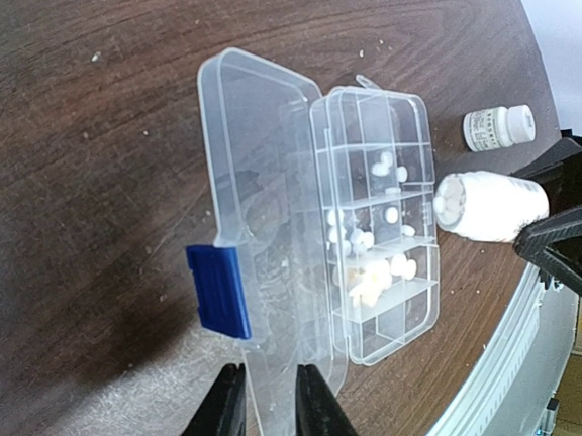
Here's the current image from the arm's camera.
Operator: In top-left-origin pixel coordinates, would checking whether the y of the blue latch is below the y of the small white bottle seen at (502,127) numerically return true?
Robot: No.
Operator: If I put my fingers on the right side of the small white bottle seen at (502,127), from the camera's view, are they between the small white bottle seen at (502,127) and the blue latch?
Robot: No.
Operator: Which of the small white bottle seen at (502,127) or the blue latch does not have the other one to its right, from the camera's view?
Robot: The small white bottle.
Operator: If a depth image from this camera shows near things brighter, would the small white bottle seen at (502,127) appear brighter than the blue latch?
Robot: No.
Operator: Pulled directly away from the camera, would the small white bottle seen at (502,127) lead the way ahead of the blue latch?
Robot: Yes.
